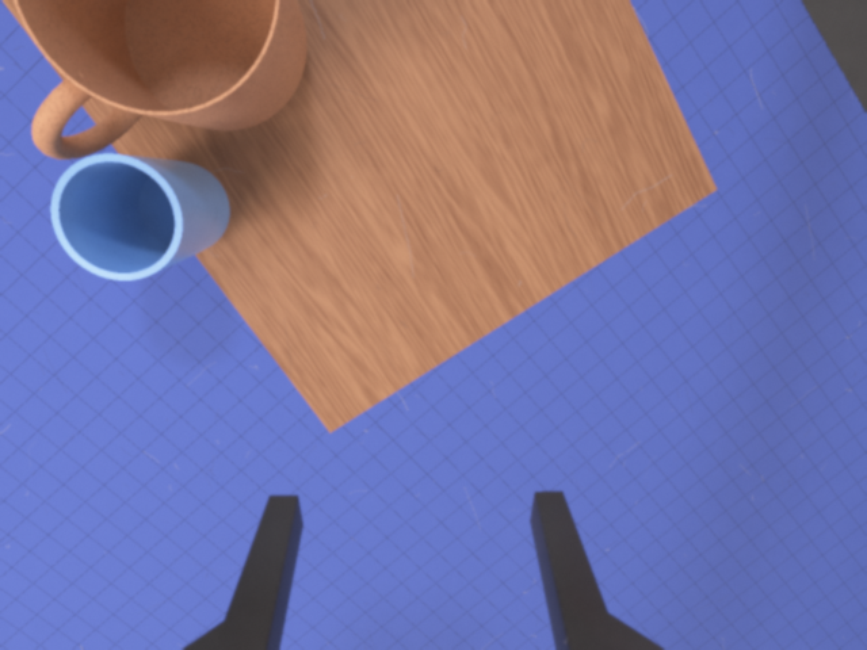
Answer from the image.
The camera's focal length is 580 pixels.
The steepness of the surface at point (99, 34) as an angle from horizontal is 89 degrees.
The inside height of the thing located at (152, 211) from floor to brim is 7.7 centimetres.
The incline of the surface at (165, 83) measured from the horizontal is 0 degrees.
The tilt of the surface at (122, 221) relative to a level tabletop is 89 degrees.
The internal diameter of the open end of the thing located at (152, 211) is 4.4 centimetres.
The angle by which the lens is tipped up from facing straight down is 15 degrees.
